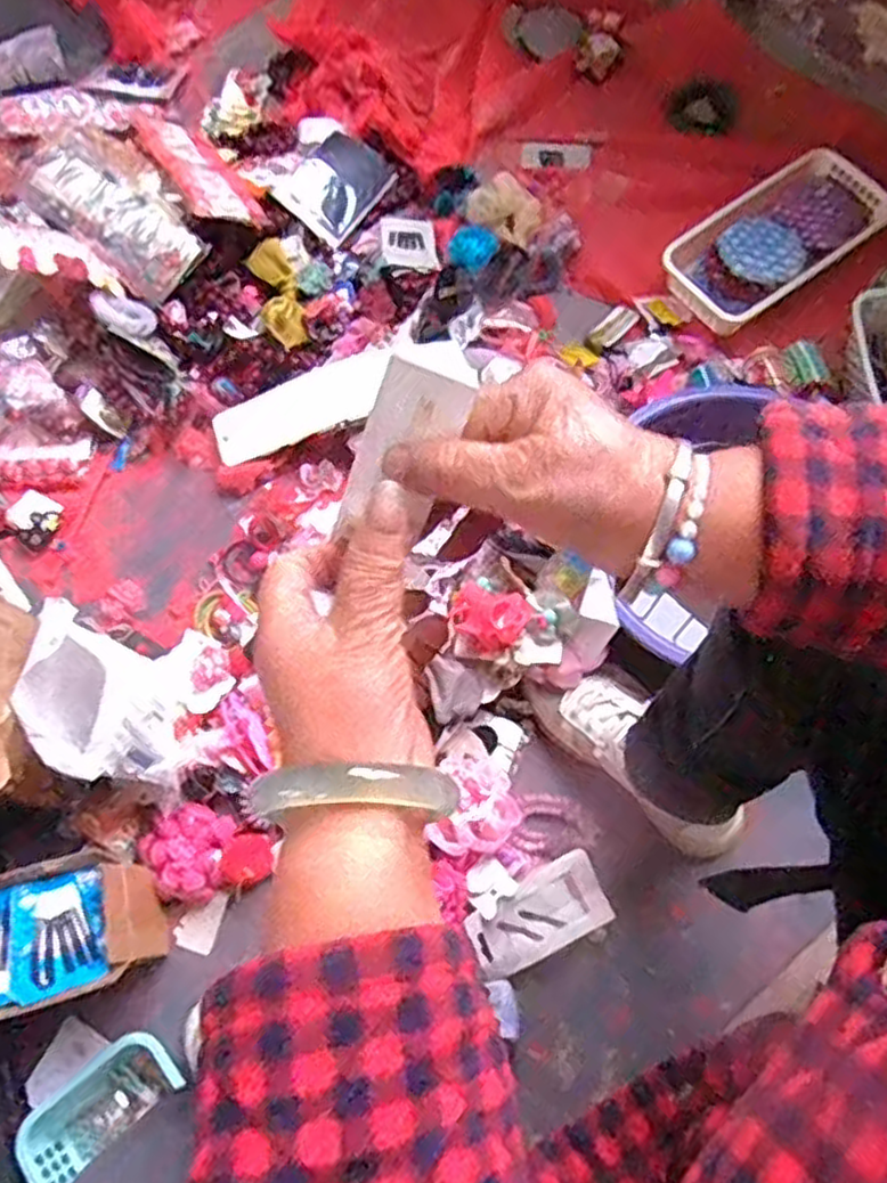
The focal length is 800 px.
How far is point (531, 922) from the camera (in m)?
0.701
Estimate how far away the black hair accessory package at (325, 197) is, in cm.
100.8
